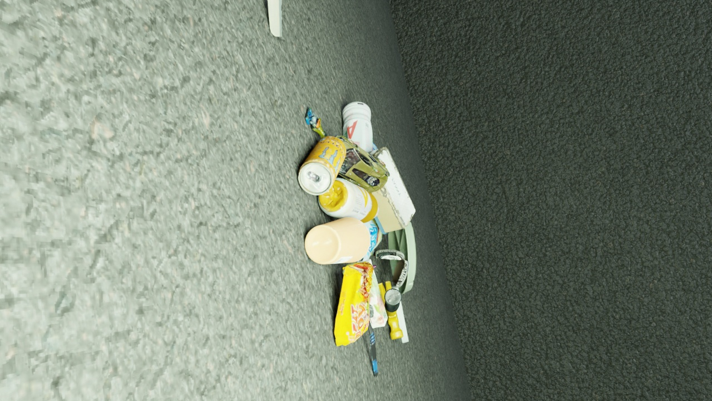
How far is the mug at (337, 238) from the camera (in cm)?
81.4
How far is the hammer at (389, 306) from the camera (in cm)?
106.7
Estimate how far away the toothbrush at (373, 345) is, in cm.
94.5
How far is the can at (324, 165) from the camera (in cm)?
85.8
